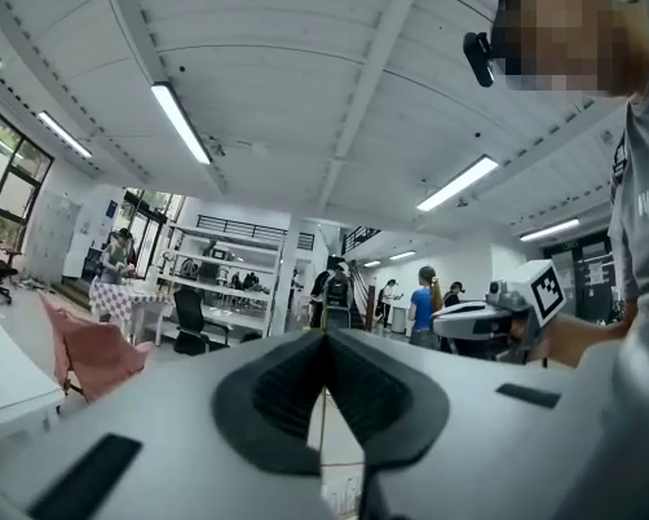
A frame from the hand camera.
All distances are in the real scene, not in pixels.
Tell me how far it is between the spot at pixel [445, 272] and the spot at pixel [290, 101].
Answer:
14.2 feet
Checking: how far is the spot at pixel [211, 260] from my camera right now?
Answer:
8.4 feet
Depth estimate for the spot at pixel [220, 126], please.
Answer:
5.7 feet
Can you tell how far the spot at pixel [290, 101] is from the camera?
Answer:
4.6 feet
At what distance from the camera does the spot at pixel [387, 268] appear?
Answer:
18.4 feet
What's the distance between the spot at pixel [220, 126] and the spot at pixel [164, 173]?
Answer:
6.8 feet
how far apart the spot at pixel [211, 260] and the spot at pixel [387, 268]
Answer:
15.1 feet
